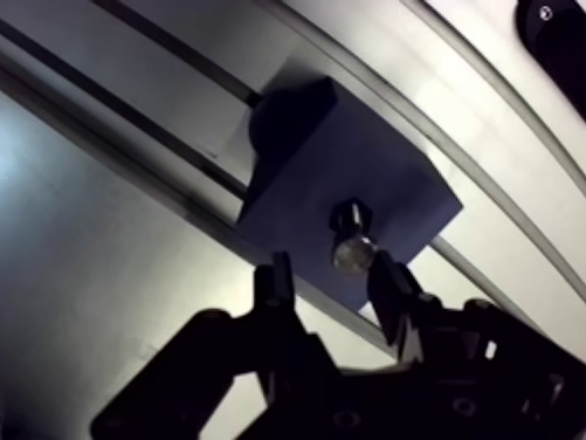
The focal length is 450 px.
Given the spot at pixel <9, 332> and the spot at pixel <329, 218>, the farther one from the lens is the spot at pixel <9, 332>.
Of the pair the spot at pixel <378, 54> and the spot at pixel <402, 164>, the one farther out is the spot at pixel <378, 54>.
The range from the camera to the spot at pixel <101, 145> is twenty-five centimetres.
The picture puts the spot at pixel <173, 128> at a depth of twenty-five centimetres.
distance from the spot at pixel <378, 54> to the spot at pixel <329, 218> is roughly ten centimetres
